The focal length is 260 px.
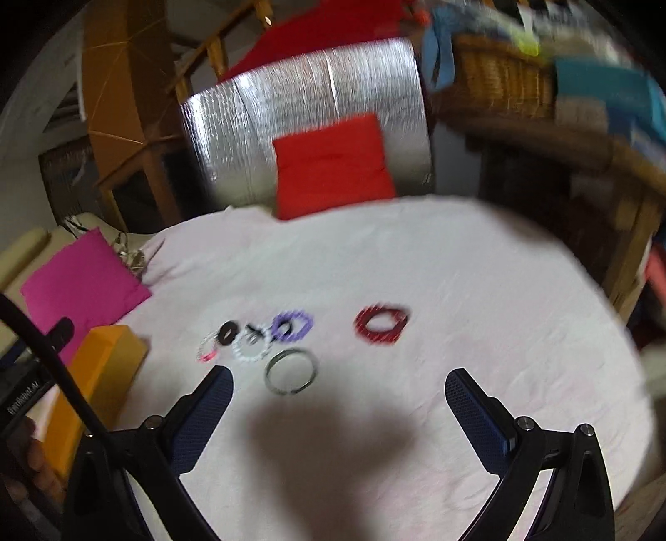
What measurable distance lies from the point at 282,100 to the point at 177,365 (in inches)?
37.42

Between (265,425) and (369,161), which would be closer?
(265,425)

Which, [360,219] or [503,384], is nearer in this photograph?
[503,384]

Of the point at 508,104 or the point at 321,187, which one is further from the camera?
the point at 321,187

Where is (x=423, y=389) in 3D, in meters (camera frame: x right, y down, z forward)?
(0.093, 0.104, 0.249)

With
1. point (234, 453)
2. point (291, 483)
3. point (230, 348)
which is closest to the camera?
point (291, 483)

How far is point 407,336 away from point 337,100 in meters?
0.890

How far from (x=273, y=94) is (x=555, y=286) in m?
1.058

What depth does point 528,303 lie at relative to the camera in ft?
0.982

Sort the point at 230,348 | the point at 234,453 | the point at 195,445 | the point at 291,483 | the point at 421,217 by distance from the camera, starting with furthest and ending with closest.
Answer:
the point at 421,217 → the point at 230,348 → the point at 234,453 → the point at 291,483 → the point at 195,445

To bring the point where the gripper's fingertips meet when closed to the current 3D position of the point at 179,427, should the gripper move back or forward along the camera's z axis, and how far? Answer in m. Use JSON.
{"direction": "back", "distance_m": 0.066}

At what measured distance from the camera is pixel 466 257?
1.345ft

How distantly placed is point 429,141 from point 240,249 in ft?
2.575

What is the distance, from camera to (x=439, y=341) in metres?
0.292

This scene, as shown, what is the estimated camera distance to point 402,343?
30.3 centimetres

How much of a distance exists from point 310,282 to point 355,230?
0.652ft

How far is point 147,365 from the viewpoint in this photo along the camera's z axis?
0.353 metres

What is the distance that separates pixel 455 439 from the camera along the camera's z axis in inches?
7.73

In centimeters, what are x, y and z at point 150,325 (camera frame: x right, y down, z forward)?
(-41.4, 7.3, 45.2)

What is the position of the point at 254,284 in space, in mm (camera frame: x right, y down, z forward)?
(-160, -15, 475)

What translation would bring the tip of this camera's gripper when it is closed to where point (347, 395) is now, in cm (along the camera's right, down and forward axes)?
(1.1, 7.5, 13.2)

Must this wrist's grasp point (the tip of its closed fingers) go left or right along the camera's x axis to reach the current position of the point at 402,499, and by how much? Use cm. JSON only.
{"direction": "right", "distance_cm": 5.6}

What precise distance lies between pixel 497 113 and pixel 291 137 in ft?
2.344

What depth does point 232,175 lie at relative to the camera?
97.3 centimetres

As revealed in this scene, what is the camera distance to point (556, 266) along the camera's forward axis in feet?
1.121

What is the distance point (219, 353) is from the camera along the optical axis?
0.347m

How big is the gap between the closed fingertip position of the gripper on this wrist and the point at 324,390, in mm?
160
